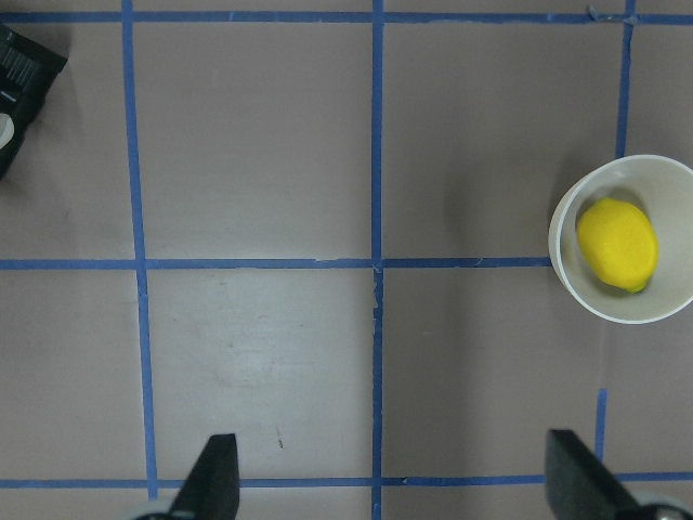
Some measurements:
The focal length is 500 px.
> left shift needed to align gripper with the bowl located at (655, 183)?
No
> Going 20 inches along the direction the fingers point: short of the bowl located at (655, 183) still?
No
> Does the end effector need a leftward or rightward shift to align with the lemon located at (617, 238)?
Right
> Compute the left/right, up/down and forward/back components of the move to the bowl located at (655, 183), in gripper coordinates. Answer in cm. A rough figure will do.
Right: 28 centimeters / up: 10 centimeters / forward: 32 centimeters
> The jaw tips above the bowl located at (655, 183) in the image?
No
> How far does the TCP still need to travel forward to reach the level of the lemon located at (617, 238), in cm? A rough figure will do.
Roughly 30 centimeters
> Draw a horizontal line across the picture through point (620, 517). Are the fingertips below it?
No
